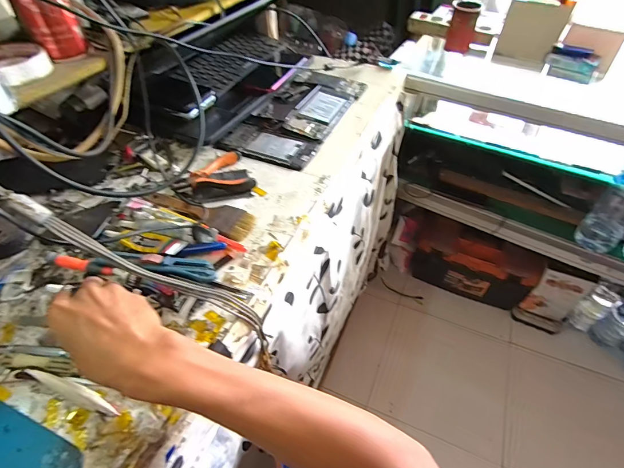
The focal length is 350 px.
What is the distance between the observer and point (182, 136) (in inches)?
23.43

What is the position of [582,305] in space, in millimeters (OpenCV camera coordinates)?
(967, 255, 1240)

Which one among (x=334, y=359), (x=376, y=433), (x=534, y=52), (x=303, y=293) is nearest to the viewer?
(x=376, y=433)

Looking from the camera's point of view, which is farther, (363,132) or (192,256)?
(363,132)

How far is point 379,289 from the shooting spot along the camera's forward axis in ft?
4.51

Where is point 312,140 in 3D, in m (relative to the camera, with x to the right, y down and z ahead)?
(0.001, -0.157, 0.580)

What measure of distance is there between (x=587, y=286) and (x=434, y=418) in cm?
65.7

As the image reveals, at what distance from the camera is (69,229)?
1.023ft

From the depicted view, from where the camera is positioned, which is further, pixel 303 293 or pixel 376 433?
pixel 303 293

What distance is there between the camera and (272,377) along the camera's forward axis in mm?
294

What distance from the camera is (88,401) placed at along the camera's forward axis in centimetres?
30.0

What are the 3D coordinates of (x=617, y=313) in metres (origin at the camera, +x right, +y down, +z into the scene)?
(1.027, 0.266, 1.164)

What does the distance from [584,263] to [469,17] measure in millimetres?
711

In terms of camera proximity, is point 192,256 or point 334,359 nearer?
point 192,256

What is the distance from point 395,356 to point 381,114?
0.88 metres

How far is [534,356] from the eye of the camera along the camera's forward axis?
4.108ft

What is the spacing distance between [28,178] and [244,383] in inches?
19.52

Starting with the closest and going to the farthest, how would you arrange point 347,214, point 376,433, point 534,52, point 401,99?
1. point 376,433
2. point 347,214
3. point 401,99
4. point 534,52

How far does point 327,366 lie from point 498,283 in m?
0.68

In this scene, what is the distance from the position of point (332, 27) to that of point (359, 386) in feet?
3.94

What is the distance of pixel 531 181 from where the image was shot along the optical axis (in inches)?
42.41

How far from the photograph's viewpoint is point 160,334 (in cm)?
27.6

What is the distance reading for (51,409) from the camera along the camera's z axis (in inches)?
12.12
